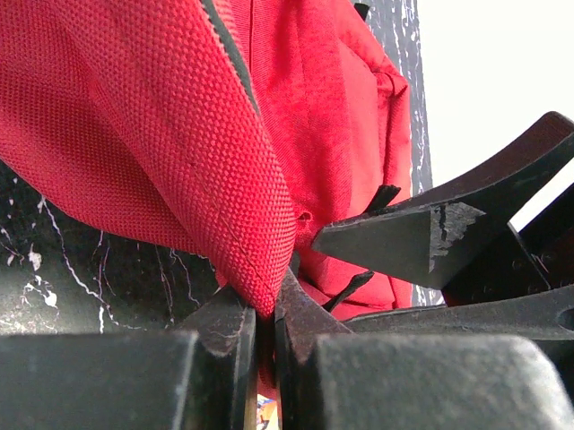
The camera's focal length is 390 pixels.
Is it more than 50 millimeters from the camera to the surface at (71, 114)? yes
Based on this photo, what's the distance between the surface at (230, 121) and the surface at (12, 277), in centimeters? About 16.3 centimeters.
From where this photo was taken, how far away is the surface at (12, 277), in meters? Approximately 0.179 meters.
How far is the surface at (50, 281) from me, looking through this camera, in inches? Roughly 7.6 inches from the viewpoint.
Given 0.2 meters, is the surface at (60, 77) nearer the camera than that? yes
